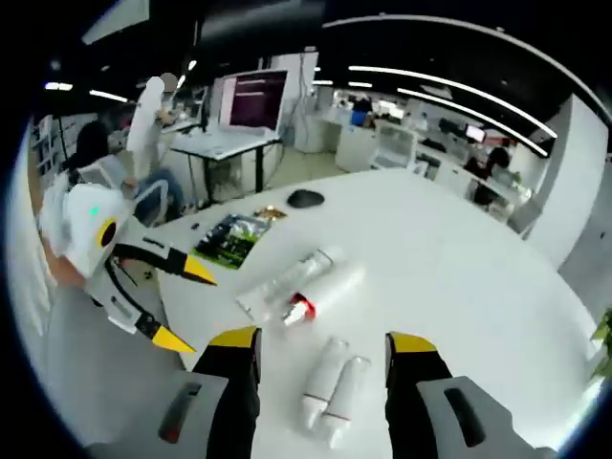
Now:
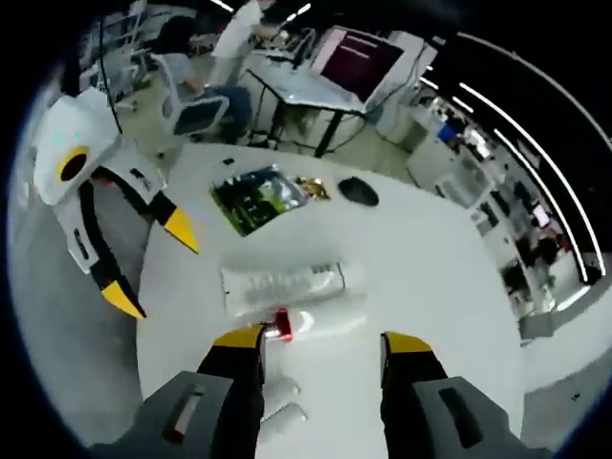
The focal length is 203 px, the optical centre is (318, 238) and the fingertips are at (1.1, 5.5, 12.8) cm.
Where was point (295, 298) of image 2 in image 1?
[300, 284]
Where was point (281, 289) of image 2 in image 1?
[286, 284]
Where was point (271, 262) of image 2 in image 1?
[268, 273]
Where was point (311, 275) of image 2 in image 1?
[302, 265]
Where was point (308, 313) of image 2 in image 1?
[315, 288]
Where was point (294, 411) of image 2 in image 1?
[353, 362]
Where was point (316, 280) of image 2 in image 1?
[308, 266]
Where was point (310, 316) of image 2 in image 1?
[317, 289]
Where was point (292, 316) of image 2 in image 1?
[304, 294]
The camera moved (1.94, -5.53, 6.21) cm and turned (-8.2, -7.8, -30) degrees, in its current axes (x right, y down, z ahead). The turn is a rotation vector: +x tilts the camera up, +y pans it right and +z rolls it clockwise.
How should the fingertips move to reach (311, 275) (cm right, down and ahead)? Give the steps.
Same point in image 1: (302, 265)
Lens distortion: small
With the camera's turn undone = (302, 265) rotated by (8.2, 7.8, 30) degrees = (325, 233)
Parallax in y = 233 - 275 = -42 px
Pixels from centre = 233 - 238 = -5 px
Depth = (focal length * move down - pixels from centre * move ahead) / parallax = (203 * (-5.53) - (-5) * 6.21) / (-42) = (-1122.59 - (-31.05)) / (-42) = -1091.54 / (-42) = 26.0 cm
Right of the camera = (x - centre x) * depth / focal length = (311 - 318) * 26.0 / 203 = -0.9 cm
Down from the camera = (y - centre y) * depth / focal length = (275 - 238) * 26.0 / 203 = 4.7 cm
Offset = (right, down, depth) - fingertips = (-0.9, 4.7, 26.0) - (1.1, 5.5, 12.8) = (-2.0, -0.8, 13.2) cm
Between the fingers? no
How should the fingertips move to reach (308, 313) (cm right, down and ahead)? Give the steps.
Same point in image 1: (315, 288)
Lens distortion: small
With the camera's turn undone = (315, 288) rotated by (8.2, 7.8, 30) degrees = (325, 258)
Parallax in y = 258 - 313 = -55 px
Pixels from centre = 258 - 238 = 20 px
Depth = (focal length * move down - pixels from centre * move ahead) / parallax = (203 * (-5.53) - 20 * 6.21) / (-55) = (-1122.59 - 124.2) / (-55) = -1246.79 / (-55) = 22.7 cm
Right of the camera ≈ -1.2 cm
Down from the camera ≈ 8.8 cm
Offset = (right, down, depth) - fingertips = (-1.2, 8.8, 22.7) - (1.1, 5.5, 12.8) = (-2.3, 3.3, 9.9) cm
Between the fingers? no
